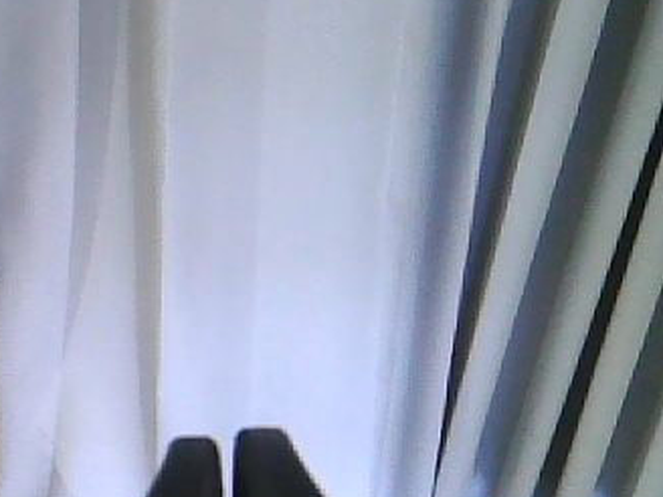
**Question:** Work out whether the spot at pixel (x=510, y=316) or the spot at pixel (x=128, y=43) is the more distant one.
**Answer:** the spot at pixel (x=510, y=316)

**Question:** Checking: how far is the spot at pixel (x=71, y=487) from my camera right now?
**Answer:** 99.2 centimeters

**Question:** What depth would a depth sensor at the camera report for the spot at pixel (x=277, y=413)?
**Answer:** 101.3 centimeters

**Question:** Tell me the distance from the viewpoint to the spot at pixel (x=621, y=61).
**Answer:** 103.4 centimeters

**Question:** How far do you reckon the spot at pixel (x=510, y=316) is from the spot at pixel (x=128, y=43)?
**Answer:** 52.2 centimeters

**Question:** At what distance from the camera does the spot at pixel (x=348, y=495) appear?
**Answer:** 105.4 centimeters

